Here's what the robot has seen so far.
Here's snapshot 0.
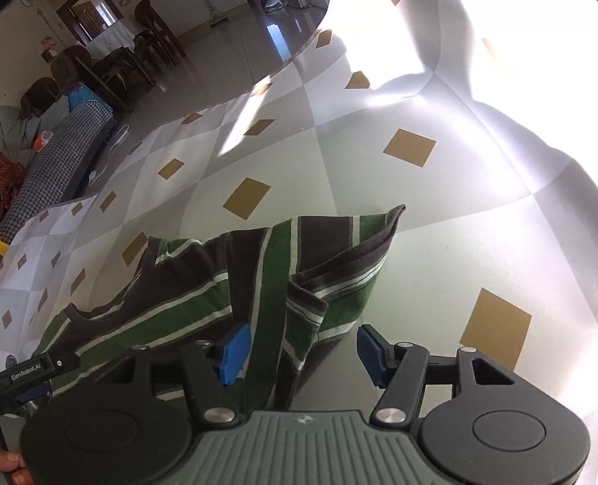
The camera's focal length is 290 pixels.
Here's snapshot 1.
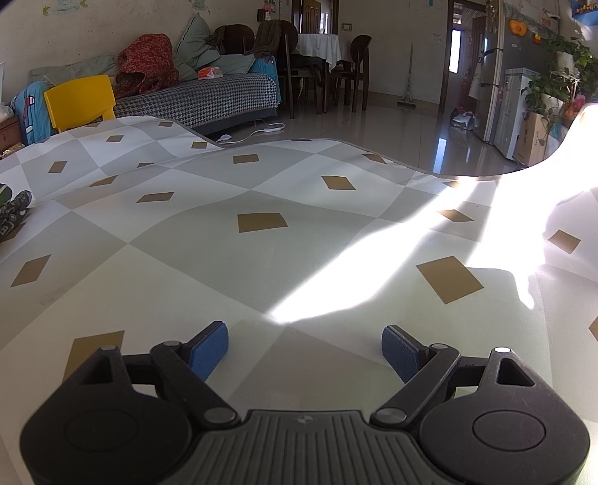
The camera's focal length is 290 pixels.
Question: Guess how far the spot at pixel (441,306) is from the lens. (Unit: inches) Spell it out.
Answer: Seven inches

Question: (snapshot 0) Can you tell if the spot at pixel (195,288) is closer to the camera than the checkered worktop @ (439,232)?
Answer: No

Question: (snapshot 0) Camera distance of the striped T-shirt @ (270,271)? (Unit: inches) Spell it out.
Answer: Nine inches

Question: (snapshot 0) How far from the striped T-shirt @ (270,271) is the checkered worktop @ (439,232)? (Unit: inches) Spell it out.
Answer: Five inches

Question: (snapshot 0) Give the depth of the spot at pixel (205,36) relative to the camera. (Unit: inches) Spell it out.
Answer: One hundred fifteen inches

